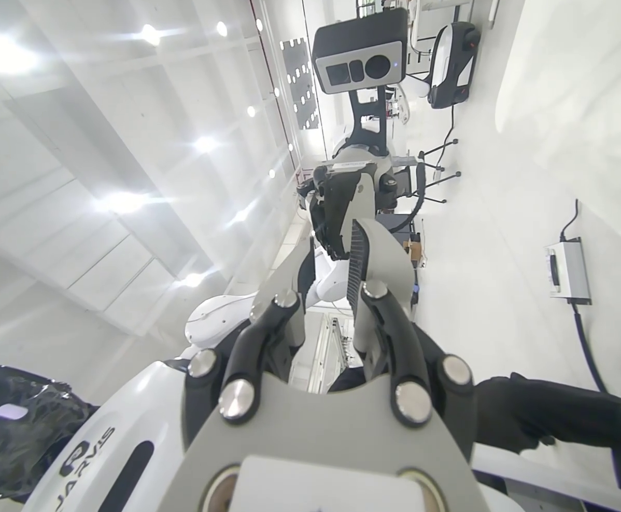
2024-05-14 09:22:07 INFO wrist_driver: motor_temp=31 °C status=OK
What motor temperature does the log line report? The log line reports a motor temperature of 31 °C.
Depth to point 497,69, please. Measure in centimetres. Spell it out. one hundred fifty-five centimetres
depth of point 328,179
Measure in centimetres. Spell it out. fourteen centimetres
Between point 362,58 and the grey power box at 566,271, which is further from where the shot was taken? the grey power box at 566,271
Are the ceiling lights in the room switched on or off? The ceiling lights are switched on.
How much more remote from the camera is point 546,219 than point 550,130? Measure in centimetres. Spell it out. eighty-seven centimetres
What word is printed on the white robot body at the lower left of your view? The word JARVIS is printed on it.
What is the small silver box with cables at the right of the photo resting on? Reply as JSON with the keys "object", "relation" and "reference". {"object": "small silver box with cables", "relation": "on", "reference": "floor"}
